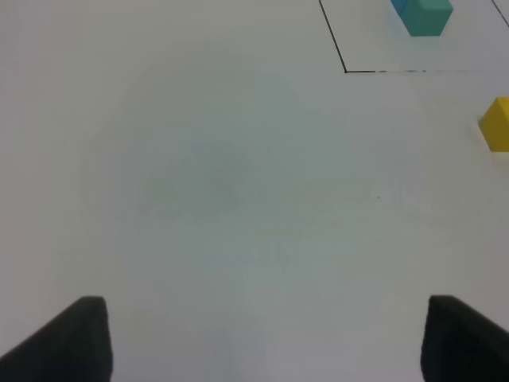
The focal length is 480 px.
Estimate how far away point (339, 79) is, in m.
0.519
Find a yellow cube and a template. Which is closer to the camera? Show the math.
Yellow cube: at (498, 122), depth ≈ 48.2 cm
Template: at (377, 49), depth ≈ 55.5 cm
Compare the depths: 48.2 < 55.5
Closer: yellow cube
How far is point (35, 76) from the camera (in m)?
0.490
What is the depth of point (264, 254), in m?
0.385
